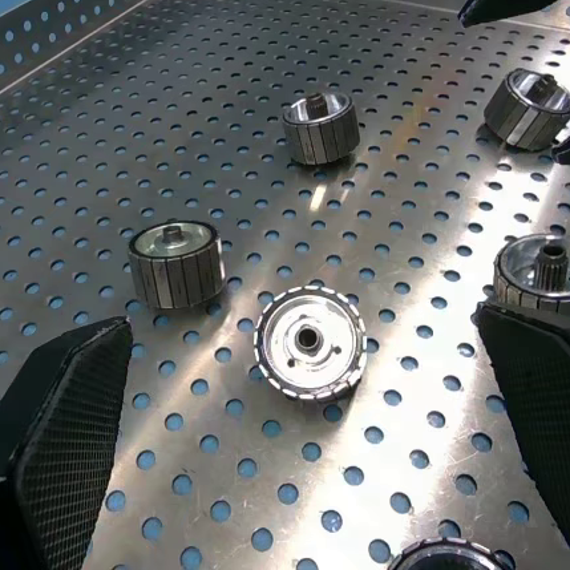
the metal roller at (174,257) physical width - 0.04 m
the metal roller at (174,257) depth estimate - 0.22 m
